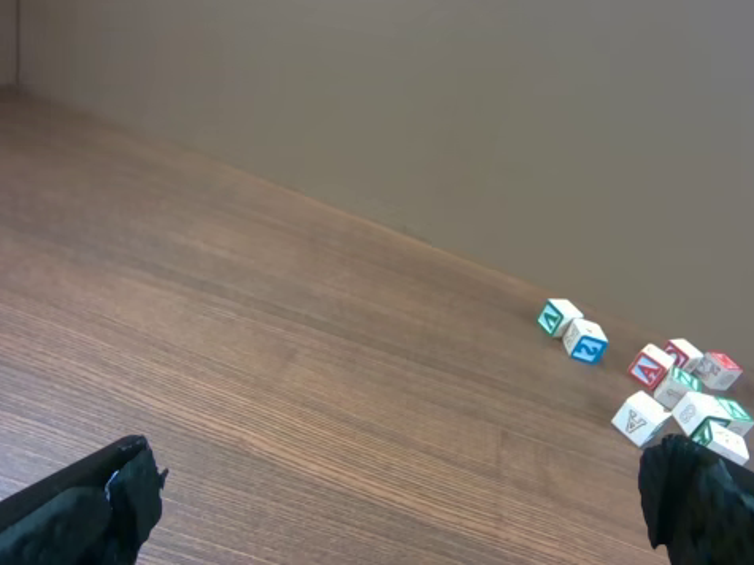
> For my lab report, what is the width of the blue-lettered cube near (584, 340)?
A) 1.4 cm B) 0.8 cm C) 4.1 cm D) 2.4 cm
C
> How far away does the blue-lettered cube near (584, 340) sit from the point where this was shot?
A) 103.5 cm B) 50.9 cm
B
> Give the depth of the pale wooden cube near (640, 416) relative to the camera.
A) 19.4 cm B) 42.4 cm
B
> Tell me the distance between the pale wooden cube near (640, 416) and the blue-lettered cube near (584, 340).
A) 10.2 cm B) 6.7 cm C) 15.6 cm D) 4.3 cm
A
